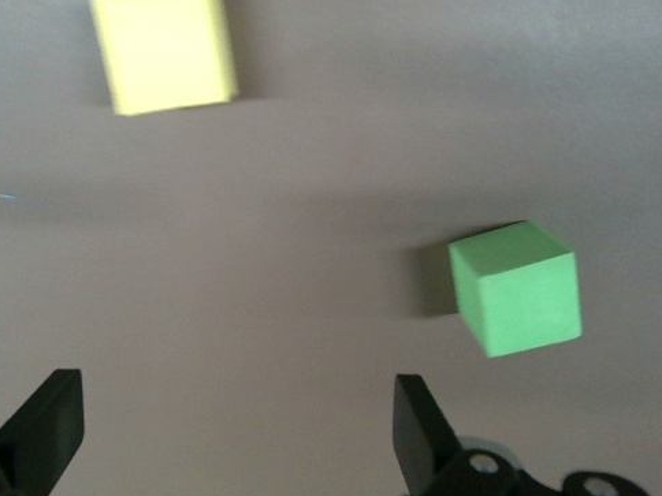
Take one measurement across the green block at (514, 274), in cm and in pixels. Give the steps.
Physical span ≈ 8.0 cm
Endpoints: (504, 229), (531, 347)
Span in pixels = √((531 − 504)² + (347 − 229)²) = 121 px
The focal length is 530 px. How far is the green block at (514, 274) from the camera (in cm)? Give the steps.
Distance from the camera = focal length × physical span / span in pixels = 530 × 8.0 / 121 = 35.0 cm
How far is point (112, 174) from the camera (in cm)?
36.6
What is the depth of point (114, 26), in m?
0.28
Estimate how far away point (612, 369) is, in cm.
40.9
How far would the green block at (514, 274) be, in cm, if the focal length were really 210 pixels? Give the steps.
Distance from the camera = focal length × physical span / span in pixels = 210 × 8.0 / 121 = 13.9 cm
